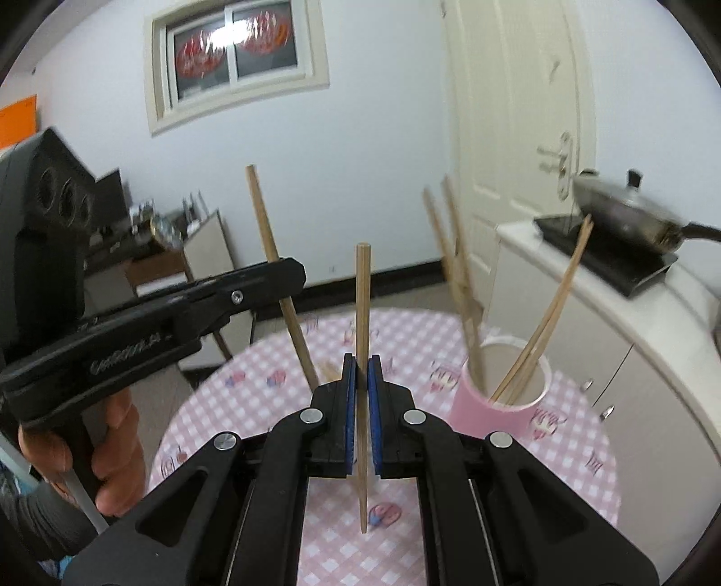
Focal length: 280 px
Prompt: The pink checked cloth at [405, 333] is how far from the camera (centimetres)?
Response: 41.1 centimetres from the camera.

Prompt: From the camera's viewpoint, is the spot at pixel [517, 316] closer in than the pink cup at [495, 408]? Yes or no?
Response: no

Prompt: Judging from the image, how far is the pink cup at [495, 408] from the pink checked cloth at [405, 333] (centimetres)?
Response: About 23.9 centimetres apart.

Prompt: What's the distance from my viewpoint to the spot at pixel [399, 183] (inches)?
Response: I'd estimate 58.6 inches.

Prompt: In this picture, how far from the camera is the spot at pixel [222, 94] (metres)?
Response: Maybe 1.069 metres.

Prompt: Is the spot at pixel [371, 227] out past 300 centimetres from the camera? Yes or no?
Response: no

